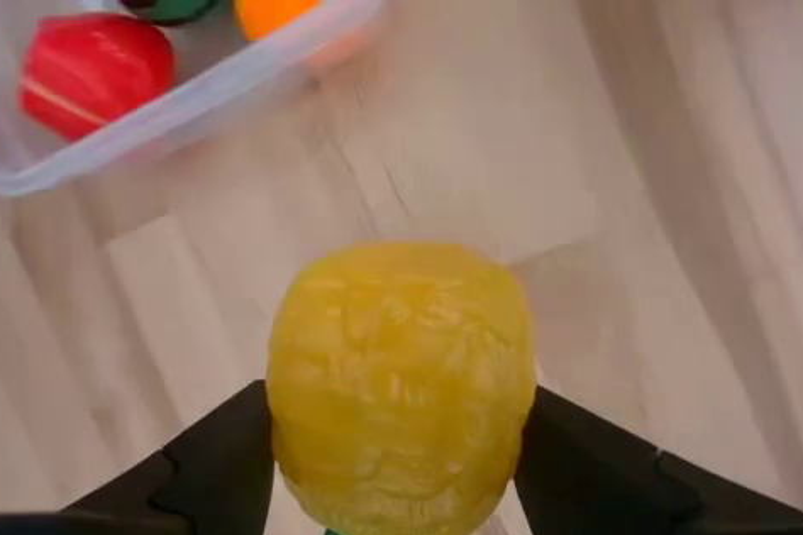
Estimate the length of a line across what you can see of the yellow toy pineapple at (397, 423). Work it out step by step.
Actual size ~ 4.1 cm
Opposite edges: (273, 434), (527, 413)
Size in pixels = sqrt((527 - 273)**2 + (434 - 413)**2) = 255 px
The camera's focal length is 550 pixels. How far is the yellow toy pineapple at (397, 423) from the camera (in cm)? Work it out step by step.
Depth = focal length * actual size / size in pixels = 550 * 4.1 / 255 = 8.8 cm
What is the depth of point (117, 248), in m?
0.278
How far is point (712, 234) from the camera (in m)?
0.225
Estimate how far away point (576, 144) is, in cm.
22.9
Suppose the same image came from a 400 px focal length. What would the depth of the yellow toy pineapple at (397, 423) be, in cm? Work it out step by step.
Depth = focal length * actual size / size in pixels = 400 * 4.1 / 255 = 6.4 cm
